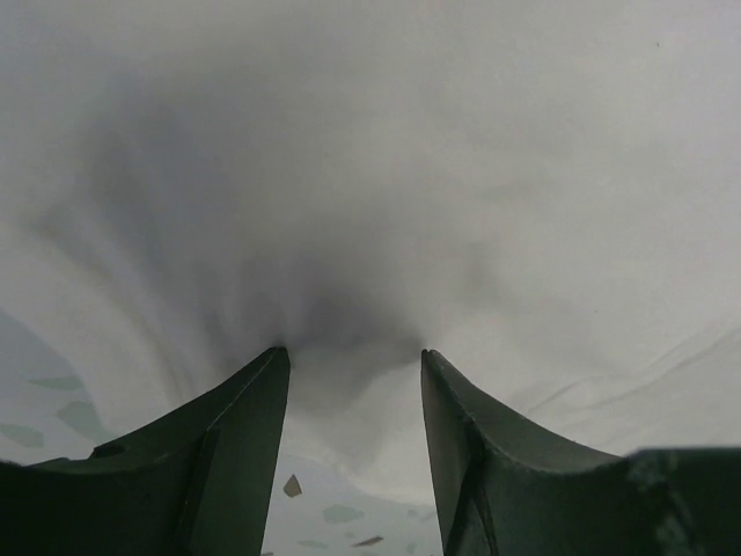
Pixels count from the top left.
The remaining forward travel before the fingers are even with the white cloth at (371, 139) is 1.9 cm.
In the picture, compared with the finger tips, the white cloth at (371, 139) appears higher.
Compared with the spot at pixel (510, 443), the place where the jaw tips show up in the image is higher.
